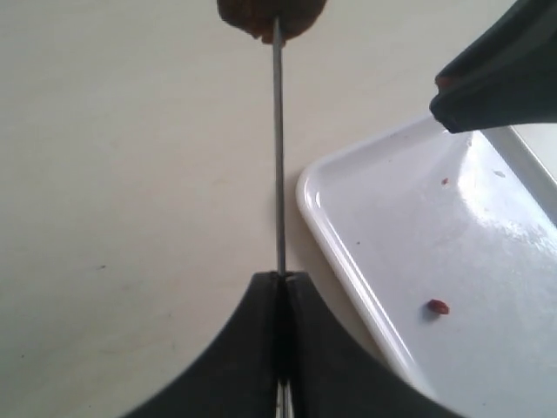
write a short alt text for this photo a thin grey rod reaches across a pale surface beside a white tray with a few reddish bits in it.
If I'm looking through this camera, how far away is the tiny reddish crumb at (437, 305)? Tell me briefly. The tiny reddish crumb at (437, 305) is at a depth of 275 millimeters.
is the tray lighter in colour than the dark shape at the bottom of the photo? yes, it's white
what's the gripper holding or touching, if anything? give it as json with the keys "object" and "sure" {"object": "possibly a thin grey rod with a reddish-brown lump at its far end", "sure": false}
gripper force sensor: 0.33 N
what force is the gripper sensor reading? 0.33 N
